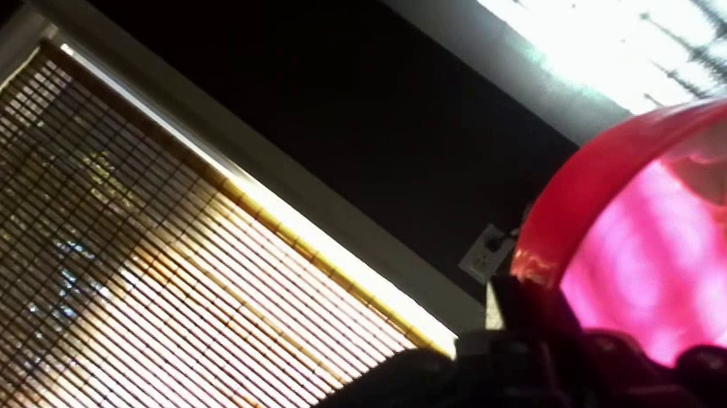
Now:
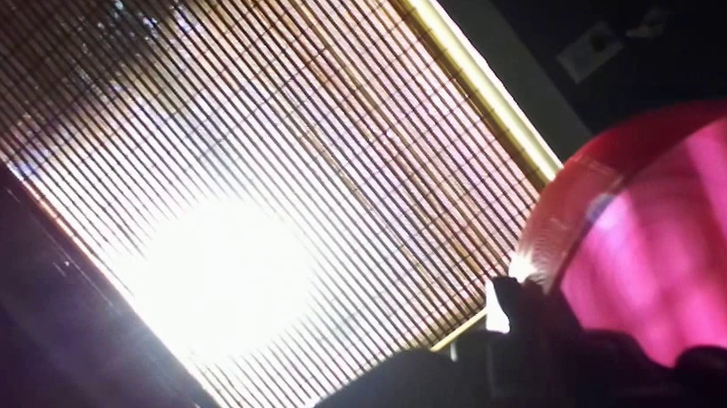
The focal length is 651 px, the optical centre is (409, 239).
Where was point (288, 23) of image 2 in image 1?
[202, 290]
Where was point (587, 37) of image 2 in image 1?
[481, 241]
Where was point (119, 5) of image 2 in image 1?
[37, 310]
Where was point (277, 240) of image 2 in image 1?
out of view
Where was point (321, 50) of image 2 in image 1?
[238, 308]
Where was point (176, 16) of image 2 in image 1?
[93, 307]
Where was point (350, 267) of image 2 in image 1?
out of view
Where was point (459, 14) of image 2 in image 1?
[359, 248]
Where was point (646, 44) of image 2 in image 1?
hidden
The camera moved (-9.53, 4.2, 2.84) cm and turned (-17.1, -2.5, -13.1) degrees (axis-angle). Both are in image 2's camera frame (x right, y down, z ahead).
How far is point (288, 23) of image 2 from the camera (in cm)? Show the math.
Same point in image 1: (202, 290)
Lens distortion: small
Without the rotation = (202, 290) rotated by (17.1, 2.5, 13.1) degrees = (243, 49)
Parallax in x = 243 − 288 = -45 px
Pixels from centre = 243 − 409 = -166 px
Depth = (focal length × move right − pixels from centre × move ahead) ÷ parallax = (651 × (-9.53) − (-166) × 2.84) ÷ (-45) = (-6204.03 − (-471.44)) ÷ (-45) = -5732.59 ÷ (-45) = 127.4 cm
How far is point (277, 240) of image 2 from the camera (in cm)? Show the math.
Same point in image 1: out of view, so can't triangulate
Depth by eye ≈ 135.8 cm
